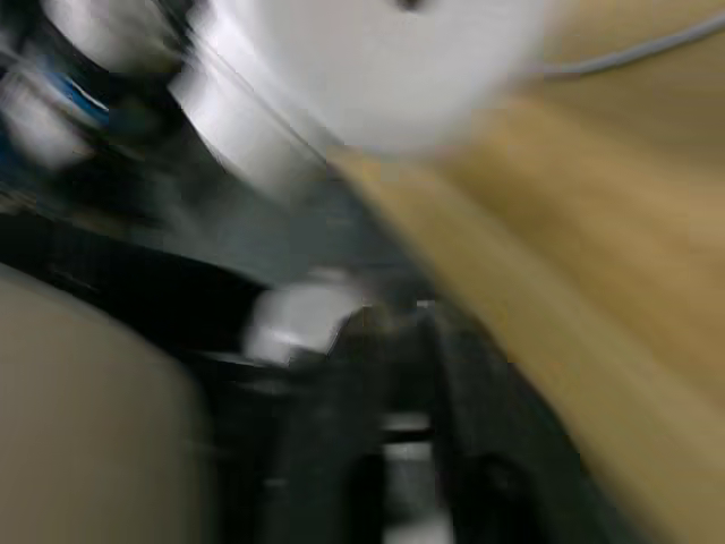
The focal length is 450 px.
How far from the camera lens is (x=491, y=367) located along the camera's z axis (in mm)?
70

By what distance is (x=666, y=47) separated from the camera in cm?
25.9

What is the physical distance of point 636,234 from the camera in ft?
0.805

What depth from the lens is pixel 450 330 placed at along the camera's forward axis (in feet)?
0.253

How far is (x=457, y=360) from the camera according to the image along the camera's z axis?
6.9cm

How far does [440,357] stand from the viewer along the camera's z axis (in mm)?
70

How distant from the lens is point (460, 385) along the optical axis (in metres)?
0.065
